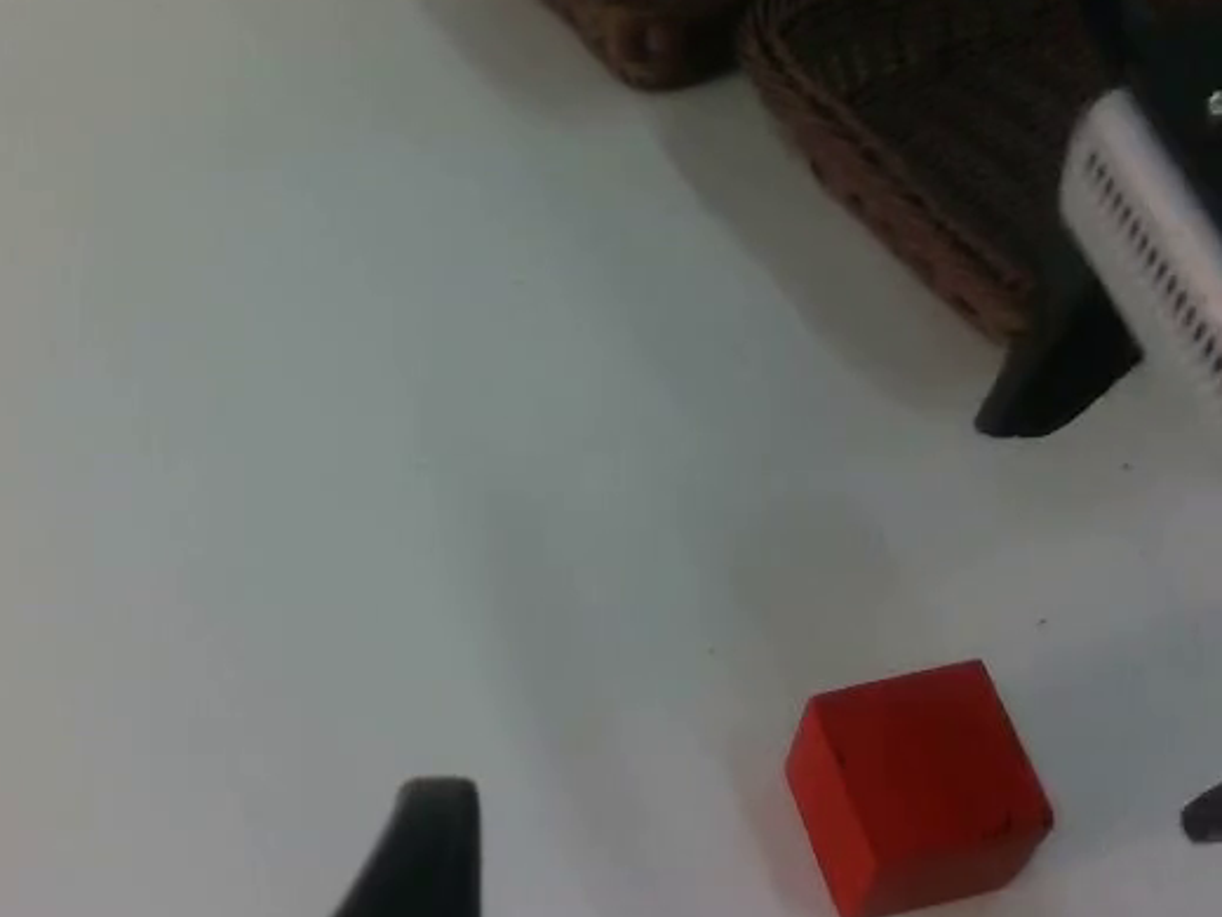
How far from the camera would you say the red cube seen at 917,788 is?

37.5 centimetres

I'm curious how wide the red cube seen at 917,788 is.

6.5 centimetres

